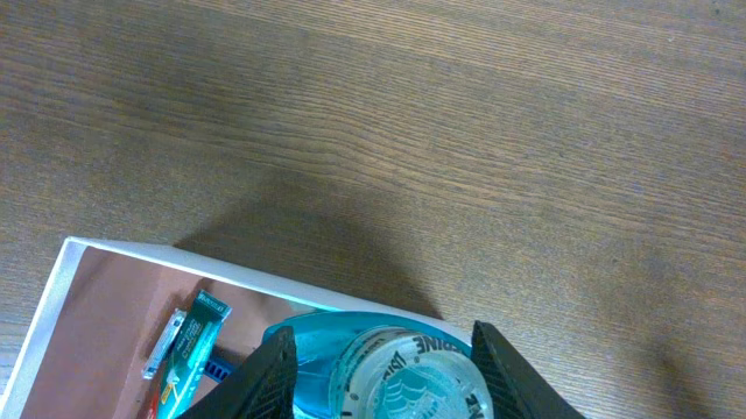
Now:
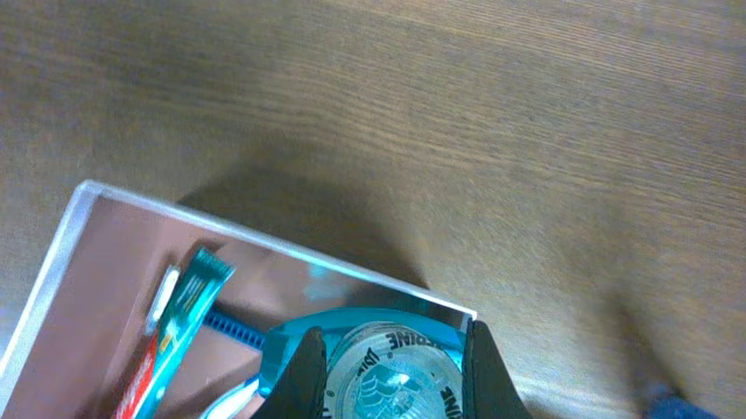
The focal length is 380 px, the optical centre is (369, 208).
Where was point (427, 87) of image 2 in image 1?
[451, 123]
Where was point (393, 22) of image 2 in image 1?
[416, 56]
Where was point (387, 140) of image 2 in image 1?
[411, 178]
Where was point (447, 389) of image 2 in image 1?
on the gripper
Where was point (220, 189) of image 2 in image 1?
[238, 229]
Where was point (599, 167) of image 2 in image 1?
[635, 205]
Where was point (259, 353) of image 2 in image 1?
hidden
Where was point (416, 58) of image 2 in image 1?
[440, 93]
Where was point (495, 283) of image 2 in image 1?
[527, 330]
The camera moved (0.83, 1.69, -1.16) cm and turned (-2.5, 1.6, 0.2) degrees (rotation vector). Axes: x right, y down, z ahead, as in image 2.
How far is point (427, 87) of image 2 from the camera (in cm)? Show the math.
Match in image 1: (451, 123)
Lens distortion: small
Without the rotation = (451, 123) rotated by (2.5, -1.6, -0.2) degrees = (440, 106)
Parallax in y = 106 − 87 = 19 px
Pixels from centre = 106 − 208 = -102 px
Depth = (focal length × move down − pixels from centre × move ahead) ÷ parallax = (380 × 1.69 − (-102) × (-1.16)) ÷ 19 = (642.2 − 118.32) ÷ 19 = 523.88 ÷ 19 = 27.6 cm
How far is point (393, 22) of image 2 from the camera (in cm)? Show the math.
Match in image 1: (416, 56)
Lens distortion: small
Without the rotation = (416, 56) rotated by (2.5, -1.6, -0.2) degrees = (405, 37)
Parallax in y = 37 − 22 = 15 px
Pixels from centre = 37 − 208 = -171 px
Depth = (focal length × move down − pixels from centre × move ahead) ÷ parallax = (380 × 1.69 − (-171) × (-1.16)) ÷ 15 = (642.2 − 198.36) ÷ 15 = 443.84 ÷ 15 = 29.6 cm
